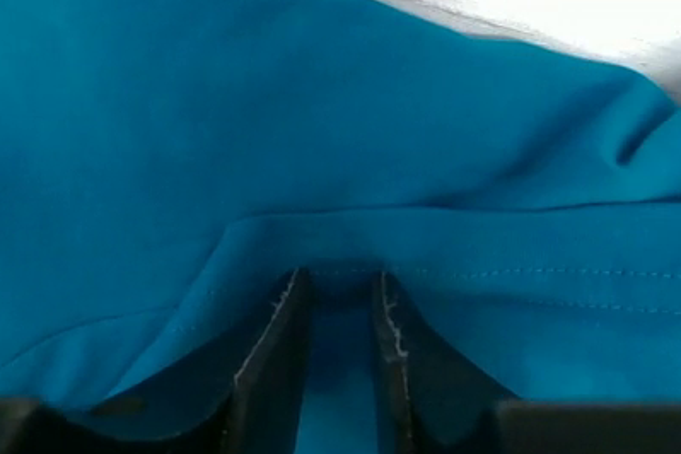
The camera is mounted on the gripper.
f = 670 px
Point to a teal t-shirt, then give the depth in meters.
(79, 135), 0.135 metres

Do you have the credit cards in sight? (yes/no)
No

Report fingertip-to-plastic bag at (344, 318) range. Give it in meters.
No plastic bag in view

